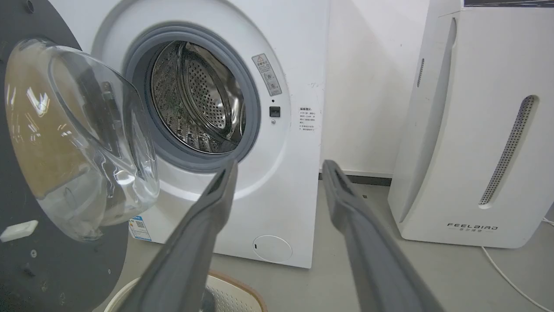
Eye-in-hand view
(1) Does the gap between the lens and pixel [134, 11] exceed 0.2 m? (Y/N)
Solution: Y
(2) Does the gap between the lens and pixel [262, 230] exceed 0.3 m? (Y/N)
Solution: Y
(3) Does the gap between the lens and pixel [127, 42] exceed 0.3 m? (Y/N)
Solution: Y
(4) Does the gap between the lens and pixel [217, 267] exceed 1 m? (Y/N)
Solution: N
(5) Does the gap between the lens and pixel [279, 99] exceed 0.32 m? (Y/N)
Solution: Y
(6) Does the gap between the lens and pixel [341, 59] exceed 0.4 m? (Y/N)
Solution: Y
